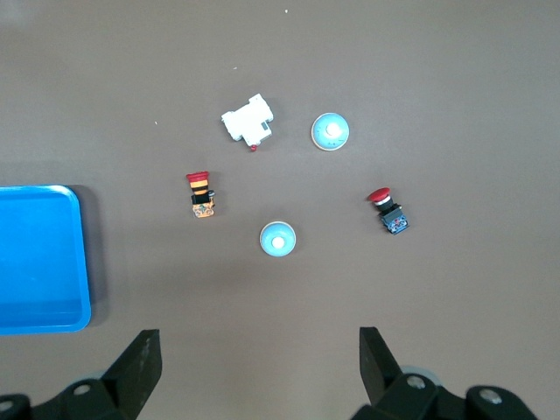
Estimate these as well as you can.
[request] What's farther from the viewpoint: the spot at column 140, row 398 or the spot at column 465, row 149?
[reply] The spot at column 465, row 149, I'd say.
[request] Q: distance between the spot at column 55, row 138 and the spot at column 140, row 398?
[reply] ~610 mm
[request] Let me know the depth of the spot at column 55, row 138.
[reply] It's roughly 589 mm from the lens.
[request] Is the separation between the spot at column 269, row 94 and the camera under 1400 mm?
[reply] Yes
[request] Distance of the spot at column 33, row 240 from the lens?
[reply] That's 608 mm.
[request] Compute the depth of the spot at column 73, row 368 in camera coordinates.
[reply] Looks like 640 mm.
[request] Measure the straight-line distance from the spot at column 493, row 336 to the spot at column 269, row 94.
[reply] It's about 608 mm.
